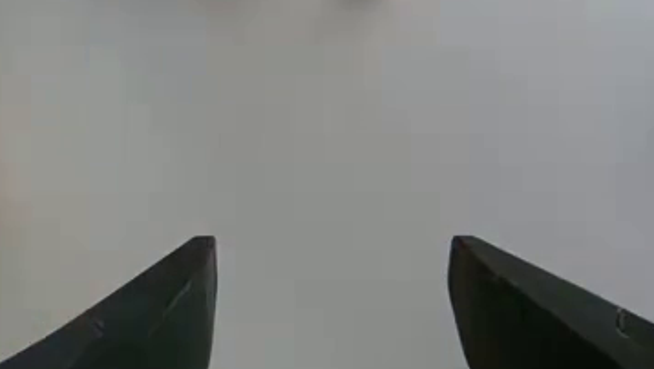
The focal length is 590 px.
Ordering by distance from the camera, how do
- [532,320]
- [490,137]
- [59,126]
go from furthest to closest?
[59,126]
[490,137]
[532,320]

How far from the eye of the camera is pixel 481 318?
0.10 m

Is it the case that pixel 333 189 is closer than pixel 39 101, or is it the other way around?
pixel 333 189

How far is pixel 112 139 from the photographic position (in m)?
0.35

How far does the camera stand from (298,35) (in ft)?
1.14

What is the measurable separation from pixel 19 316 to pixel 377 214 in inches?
7.90

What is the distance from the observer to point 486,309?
0.09 meters

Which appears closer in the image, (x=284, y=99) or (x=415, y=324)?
(x=415, y=324)

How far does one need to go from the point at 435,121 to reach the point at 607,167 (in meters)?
0.08

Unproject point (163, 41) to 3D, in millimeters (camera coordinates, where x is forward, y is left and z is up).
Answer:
(377, 106, 93)

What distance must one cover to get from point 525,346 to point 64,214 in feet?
1.01

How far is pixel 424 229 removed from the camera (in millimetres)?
278

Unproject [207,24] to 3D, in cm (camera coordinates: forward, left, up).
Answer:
(37.3, 7.7, 10.3)

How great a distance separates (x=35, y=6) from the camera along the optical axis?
0.43 m

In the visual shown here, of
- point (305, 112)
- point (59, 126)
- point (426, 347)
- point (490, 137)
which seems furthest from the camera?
point (59, 126)

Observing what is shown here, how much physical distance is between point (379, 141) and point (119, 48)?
0.642 feet

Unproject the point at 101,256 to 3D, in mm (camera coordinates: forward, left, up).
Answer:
(317, 123, -39)

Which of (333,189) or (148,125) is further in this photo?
(148,125)

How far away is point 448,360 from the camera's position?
0.25 metres

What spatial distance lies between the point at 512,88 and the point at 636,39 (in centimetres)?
6.3

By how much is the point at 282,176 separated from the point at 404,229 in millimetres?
71

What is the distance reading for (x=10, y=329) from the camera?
312mm

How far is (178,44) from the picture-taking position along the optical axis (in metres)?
0.37
